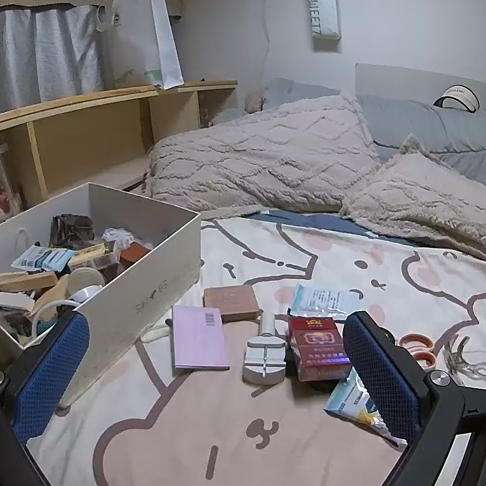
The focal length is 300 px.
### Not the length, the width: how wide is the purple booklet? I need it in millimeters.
~65 mm

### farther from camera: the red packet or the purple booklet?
The purple booklet

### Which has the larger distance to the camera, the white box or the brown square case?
The brown square case

